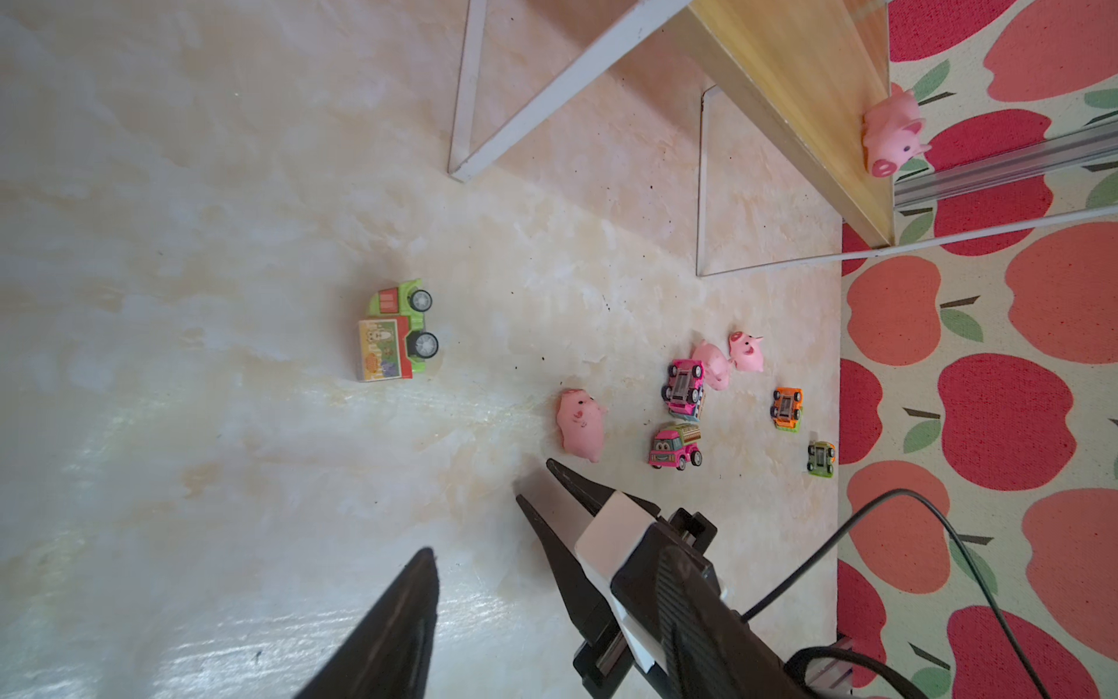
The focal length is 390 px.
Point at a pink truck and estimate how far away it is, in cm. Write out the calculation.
Position in the image: (673, 449)
Endpoints: (651, 446), (697, 446)
Span in the image = 697 − 651 = 46 px
Actual span ≈ 4.3 cm
Depth = focal length × actual span ÷ span in the image = 390 × 4.3 ÷ 46 = 36.5 cm
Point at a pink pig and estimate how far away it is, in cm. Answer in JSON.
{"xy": [580, 413], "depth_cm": 28.8}
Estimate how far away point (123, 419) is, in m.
0.156
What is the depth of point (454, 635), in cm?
23.5
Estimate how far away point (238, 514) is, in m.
0.176
